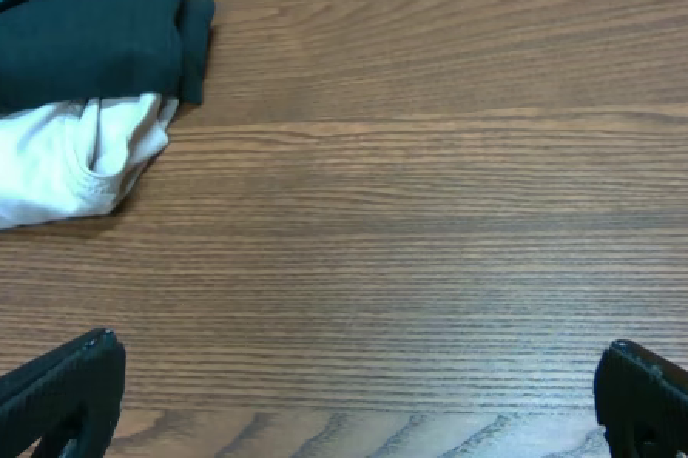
Which half of the photo could be discarded by mistake without losing the part of the black fabric near column 104, row 36, right or left? Format: JSON
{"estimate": "right"}
Starting at the middle of the photo, does the path to the black fabric near column 104, row 36 head away from or towards the left border? Format: JSON
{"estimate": "towards"}
